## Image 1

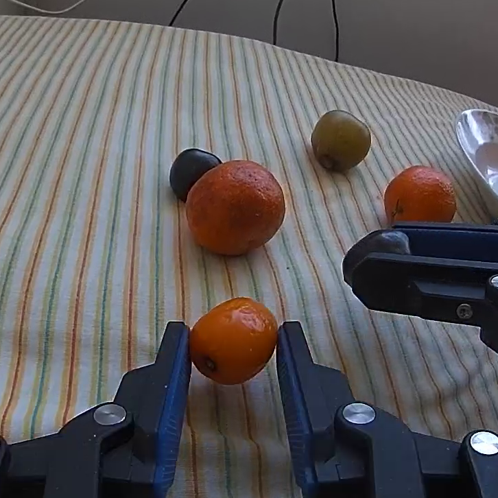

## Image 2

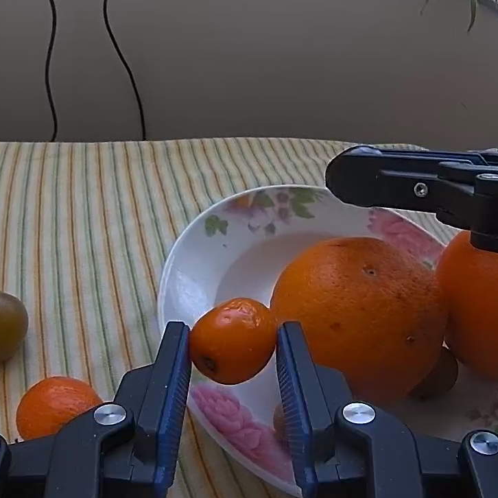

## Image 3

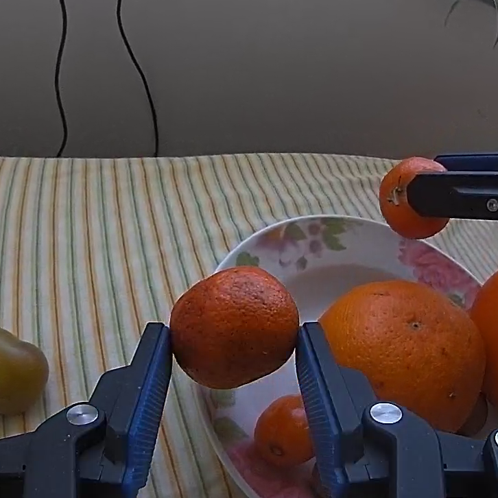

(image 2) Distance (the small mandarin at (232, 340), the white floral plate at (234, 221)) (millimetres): 106
